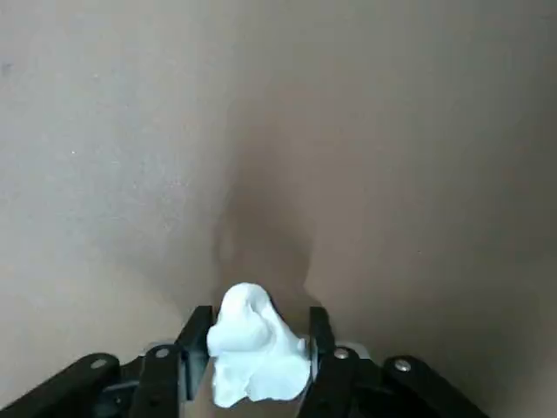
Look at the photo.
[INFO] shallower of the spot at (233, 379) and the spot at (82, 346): The spot at (233, 379).
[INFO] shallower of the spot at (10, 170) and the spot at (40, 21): The spot at (40, 21).
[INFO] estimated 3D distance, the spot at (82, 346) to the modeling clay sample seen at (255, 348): 11.0 centimetres.
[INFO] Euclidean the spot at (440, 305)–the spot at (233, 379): 9.3 centimetres.
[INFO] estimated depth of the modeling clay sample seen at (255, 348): 13.2 centimetres.
